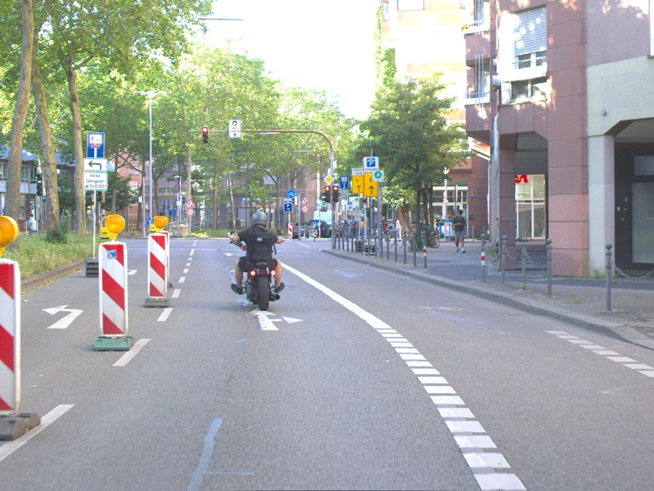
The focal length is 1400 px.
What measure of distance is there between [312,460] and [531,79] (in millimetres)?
24875

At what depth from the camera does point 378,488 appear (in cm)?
816

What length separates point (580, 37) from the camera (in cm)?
3134

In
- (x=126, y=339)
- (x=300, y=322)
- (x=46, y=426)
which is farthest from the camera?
(x=300, y=322)

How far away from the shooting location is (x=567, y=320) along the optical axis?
21780mm

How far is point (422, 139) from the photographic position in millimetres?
57447

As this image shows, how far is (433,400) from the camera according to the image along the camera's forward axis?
1199 centimetres

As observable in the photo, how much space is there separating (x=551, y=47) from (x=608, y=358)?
17.8m

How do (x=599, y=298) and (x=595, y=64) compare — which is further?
(x=595, y=64)

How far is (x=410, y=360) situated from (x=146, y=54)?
39324 millimetres

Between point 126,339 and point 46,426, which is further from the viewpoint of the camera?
point 126,339

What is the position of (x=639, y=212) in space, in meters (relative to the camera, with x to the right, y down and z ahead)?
(7.58, -0.80, 33.95)

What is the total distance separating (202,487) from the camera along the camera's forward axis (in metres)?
8.15

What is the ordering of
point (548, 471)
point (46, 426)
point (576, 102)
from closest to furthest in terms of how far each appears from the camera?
point (548, 471), point (46, 426), point (576, 102)

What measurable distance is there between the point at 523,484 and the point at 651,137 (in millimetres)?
23679

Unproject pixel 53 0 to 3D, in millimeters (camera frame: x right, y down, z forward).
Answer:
(-9182, -8151, 47001)

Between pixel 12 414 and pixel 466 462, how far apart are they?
3126 mm

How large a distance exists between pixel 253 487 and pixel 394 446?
173cm

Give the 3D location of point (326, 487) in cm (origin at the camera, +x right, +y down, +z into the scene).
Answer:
(0, 140, 814)

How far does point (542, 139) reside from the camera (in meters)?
35.1

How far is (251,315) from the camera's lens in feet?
72.0

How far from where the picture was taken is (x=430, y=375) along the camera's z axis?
45.2 ft

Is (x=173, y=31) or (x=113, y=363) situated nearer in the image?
(x=113, y=363)
